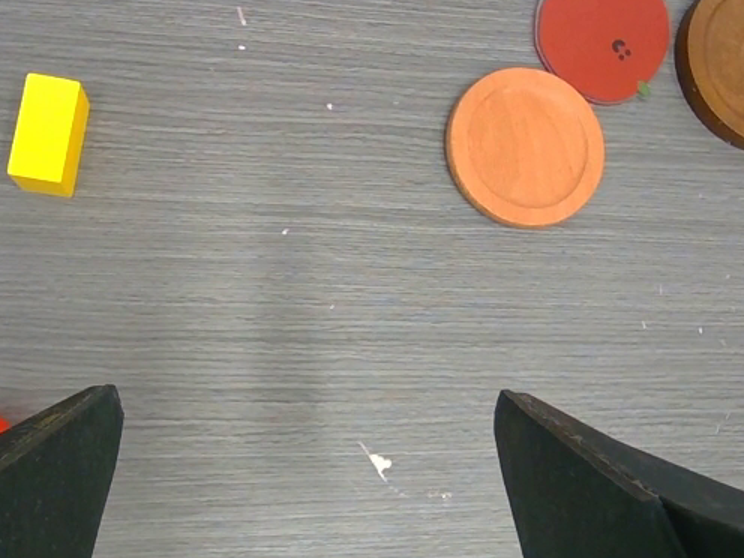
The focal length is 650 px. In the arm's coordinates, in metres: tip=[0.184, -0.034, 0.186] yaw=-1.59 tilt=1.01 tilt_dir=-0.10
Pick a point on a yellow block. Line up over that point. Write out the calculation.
Yellow block: pixel (48, 135)
Going straight down, the gripper lands at: (263, 403)
Offset right in the picture ≈ -0.102 m
Offset up in the picture ≈ 0.123 m
Picture right, in the arm's axes = (cos(yaw), sin(yaw)) = (cos(-1.59), sin(-1.59)) = (-0.019, -1.000)
Picture up, in the arm's axes = (-sin(yaw), cos(yaw)) = (1.000, -0.019)
Move = offset right * picture right + offset up * picture up = -0.102 * (-0.019, -1.000) + 0.123 * (1.000, -0.019) = (0.125, 0.100) m
Target = tip + move = (0.184, -0.034) + (0.125, 0.100) = (0.309, 0.066) m
Distance to move = sqrt(0.125^2 + 0.100^2) = 0.160 m
Already lined up (within 0.02 m)? 0.160 >= 0.02, so no
